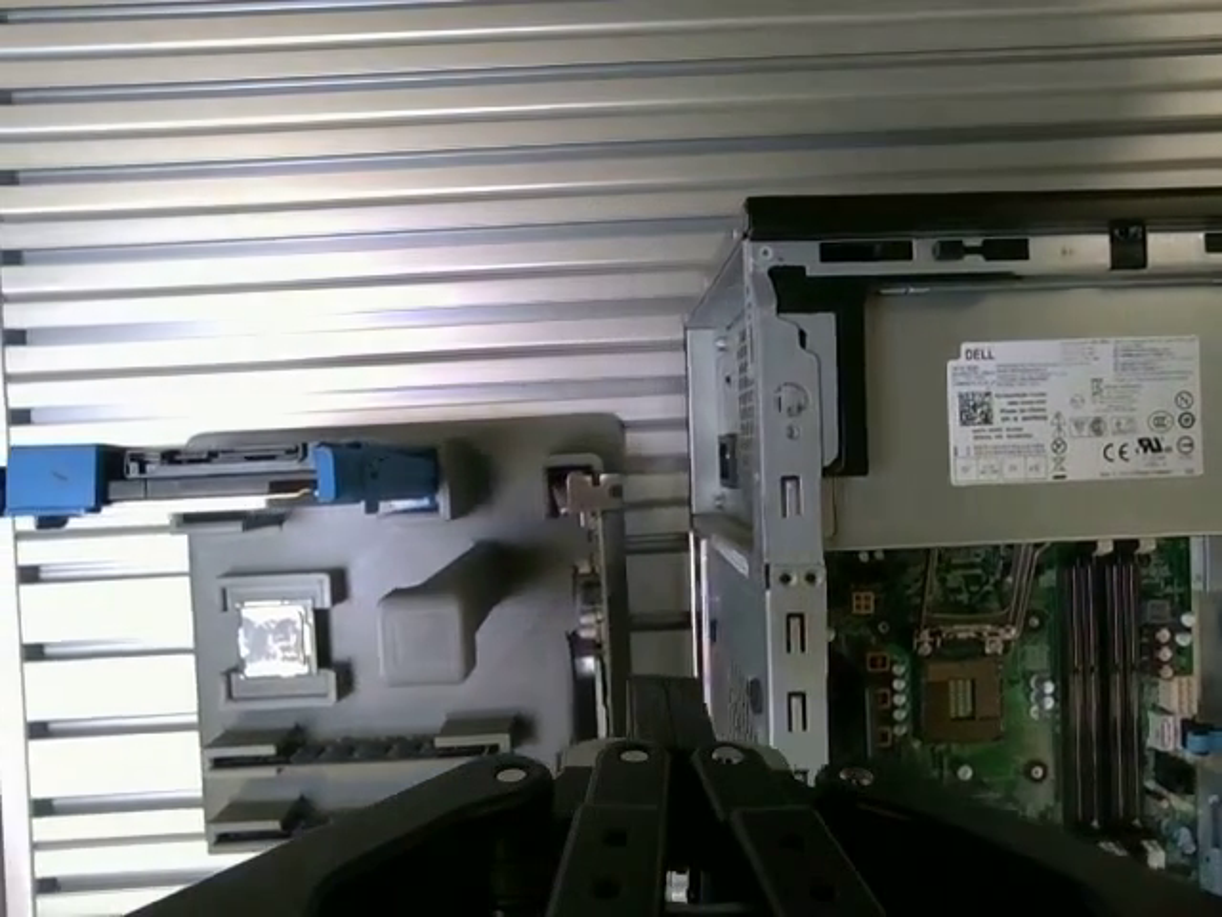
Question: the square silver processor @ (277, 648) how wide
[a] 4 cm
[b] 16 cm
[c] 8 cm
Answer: [a]

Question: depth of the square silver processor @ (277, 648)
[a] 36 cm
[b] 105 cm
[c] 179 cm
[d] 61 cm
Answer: [a]

